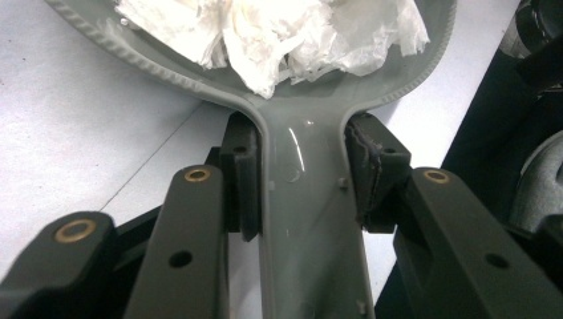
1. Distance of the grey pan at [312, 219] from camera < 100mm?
yes
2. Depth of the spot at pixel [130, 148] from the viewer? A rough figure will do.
Approximately 101mm.
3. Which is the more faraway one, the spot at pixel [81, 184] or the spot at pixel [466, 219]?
The spot at pixel [81, 184].
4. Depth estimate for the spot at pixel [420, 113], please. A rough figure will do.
Somewhere near 151mm.
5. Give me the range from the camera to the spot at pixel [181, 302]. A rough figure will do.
Approximately 44mm.
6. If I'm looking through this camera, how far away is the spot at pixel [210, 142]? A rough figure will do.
The spot at pixel [210, 142] sits about 110mm away.
